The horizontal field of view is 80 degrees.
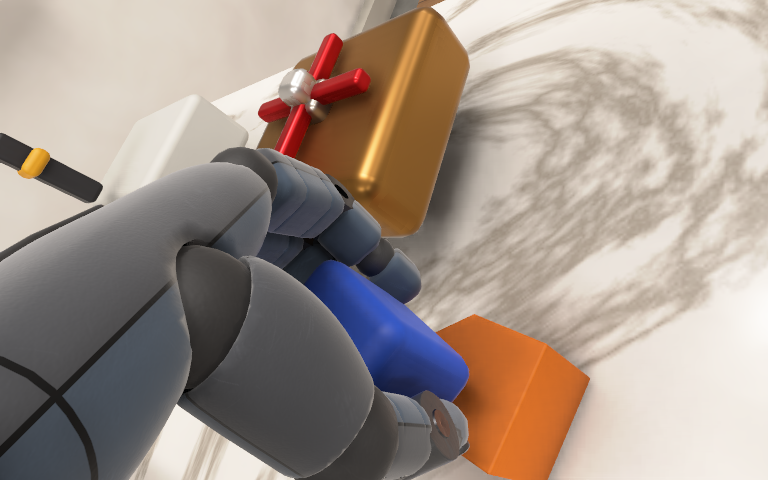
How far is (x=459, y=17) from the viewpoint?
344 millimetres

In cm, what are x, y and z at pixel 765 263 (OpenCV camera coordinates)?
(13.1, 0.8, 15.8)

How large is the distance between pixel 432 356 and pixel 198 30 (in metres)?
1.84

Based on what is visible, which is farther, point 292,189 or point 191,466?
point 191,466

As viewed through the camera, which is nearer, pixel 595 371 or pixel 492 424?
pixel 492 424

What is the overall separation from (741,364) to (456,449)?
106 mm

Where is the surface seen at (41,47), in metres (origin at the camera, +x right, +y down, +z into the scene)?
(-0.974, -0.547, 1.307)

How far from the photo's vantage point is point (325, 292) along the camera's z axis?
0.13 metres

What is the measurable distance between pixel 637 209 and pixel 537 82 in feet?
0.35

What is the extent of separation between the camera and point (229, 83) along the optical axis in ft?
5.69

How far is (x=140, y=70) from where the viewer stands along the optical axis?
150.1 cm

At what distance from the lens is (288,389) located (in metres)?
0.07

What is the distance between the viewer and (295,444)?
7.6cm

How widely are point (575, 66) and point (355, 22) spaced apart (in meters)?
2.21

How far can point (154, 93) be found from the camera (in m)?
1.53

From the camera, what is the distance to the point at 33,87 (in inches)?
50.88

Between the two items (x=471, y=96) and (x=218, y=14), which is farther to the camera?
(x=218, y=14)

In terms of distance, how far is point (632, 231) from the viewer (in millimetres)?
191

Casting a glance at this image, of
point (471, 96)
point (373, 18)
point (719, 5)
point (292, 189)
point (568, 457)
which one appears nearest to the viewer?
point (292, 189)

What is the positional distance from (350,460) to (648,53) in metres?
0.24

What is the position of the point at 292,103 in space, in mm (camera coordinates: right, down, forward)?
(-48, -71, 240)

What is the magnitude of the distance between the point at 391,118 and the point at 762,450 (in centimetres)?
17.8

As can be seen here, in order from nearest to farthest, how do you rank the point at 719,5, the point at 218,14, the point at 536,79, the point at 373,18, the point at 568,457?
the point at 568,457 → the point at 719,5 → the point at 536,79 → the point at 218,14 → the point at 373,18
